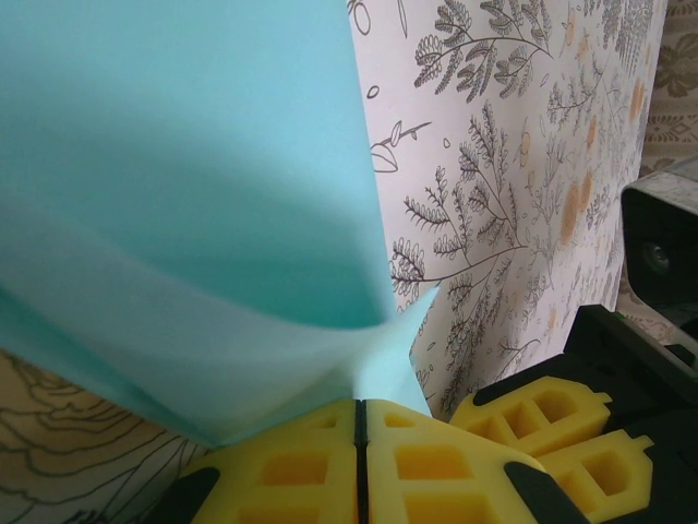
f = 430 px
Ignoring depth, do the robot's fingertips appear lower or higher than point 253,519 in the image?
higher
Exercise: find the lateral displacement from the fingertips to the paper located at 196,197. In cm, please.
2.3 cm to the left
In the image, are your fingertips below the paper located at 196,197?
yes
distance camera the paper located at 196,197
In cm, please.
roughly 5.9 cm
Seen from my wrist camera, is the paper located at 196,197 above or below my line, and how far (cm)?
5.4 cm up
